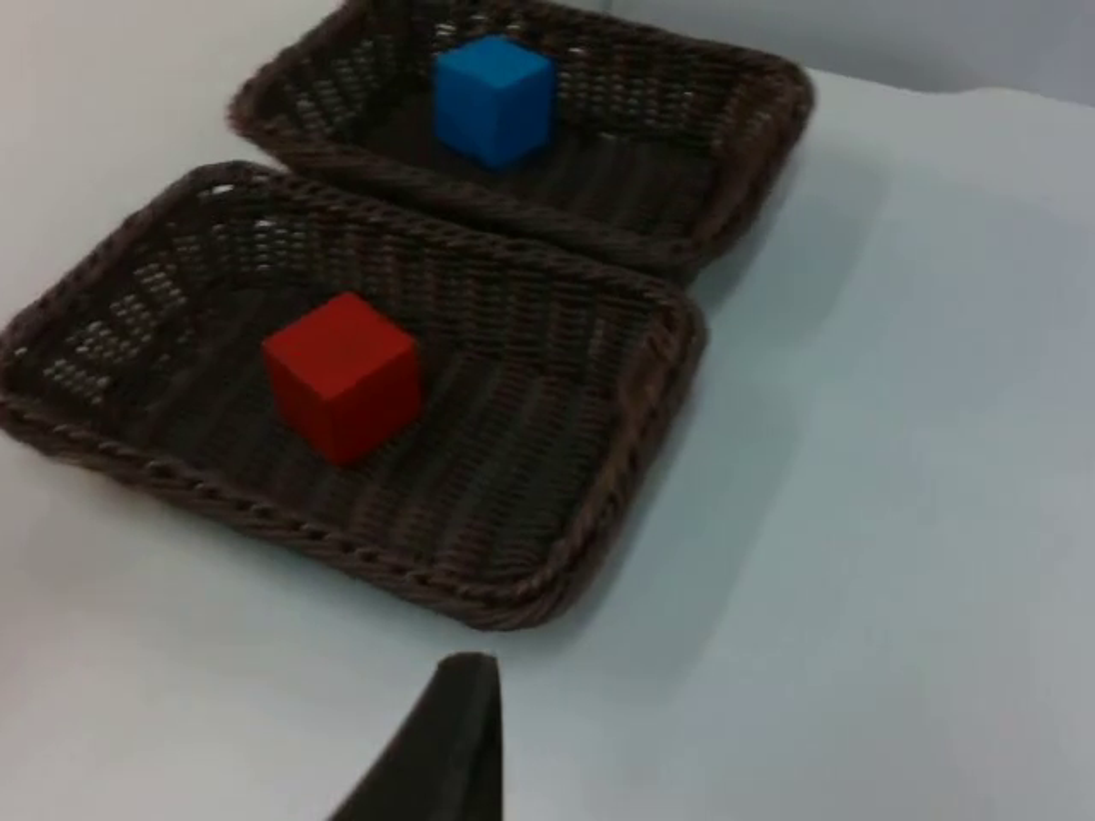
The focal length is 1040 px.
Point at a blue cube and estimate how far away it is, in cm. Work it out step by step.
Location: (491, 84)
Edge pixels: (494, 36), (494, 168)
Span in the image = 168 - 36 = 132 px
Physical span: about 7.6 cm
Distance from the camera = focal length * physical span / span in the image = 1040 * 7.6 / 132 = 59.9 cm
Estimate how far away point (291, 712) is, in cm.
41.1
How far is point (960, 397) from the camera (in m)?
0.514
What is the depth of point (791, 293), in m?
0.567
